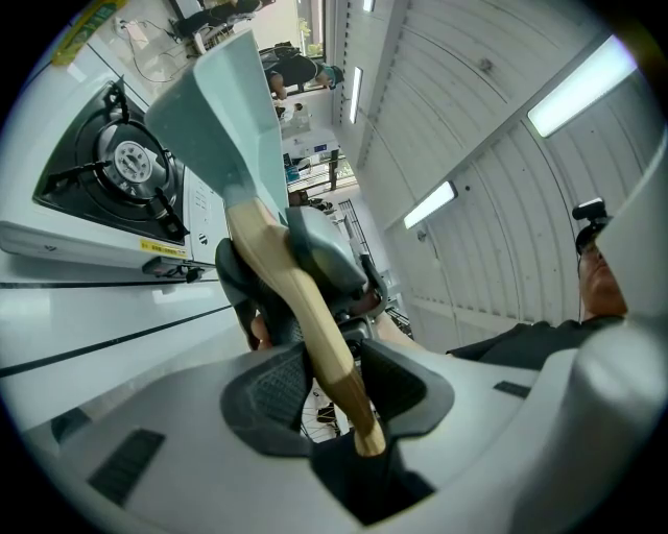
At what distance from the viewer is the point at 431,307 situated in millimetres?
2879

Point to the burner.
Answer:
(125, 167)

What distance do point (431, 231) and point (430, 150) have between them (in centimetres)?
122.7

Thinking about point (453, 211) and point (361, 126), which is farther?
point (361, 126)

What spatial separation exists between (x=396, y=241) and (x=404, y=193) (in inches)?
50.42

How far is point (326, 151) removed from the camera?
3696 millimetres

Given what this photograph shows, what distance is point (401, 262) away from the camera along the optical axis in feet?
12.101

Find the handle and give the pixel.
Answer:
[308,313]

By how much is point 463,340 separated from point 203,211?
3.470 meters

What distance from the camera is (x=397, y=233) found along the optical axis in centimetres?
341.3

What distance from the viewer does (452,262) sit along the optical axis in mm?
2095

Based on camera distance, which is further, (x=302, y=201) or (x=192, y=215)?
(x=302, y=201)

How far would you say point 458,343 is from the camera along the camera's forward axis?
2.321 meters

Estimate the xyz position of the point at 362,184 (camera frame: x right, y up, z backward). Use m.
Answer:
(0.680, 2.051, -3.591)

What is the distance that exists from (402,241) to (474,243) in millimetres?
1784

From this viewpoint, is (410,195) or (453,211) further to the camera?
(410,195)

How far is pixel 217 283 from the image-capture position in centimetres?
35.1

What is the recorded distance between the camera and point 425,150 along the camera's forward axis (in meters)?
1.705

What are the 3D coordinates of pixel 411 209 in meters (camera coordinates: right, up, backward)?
(1.289, 0.977, -2.411)
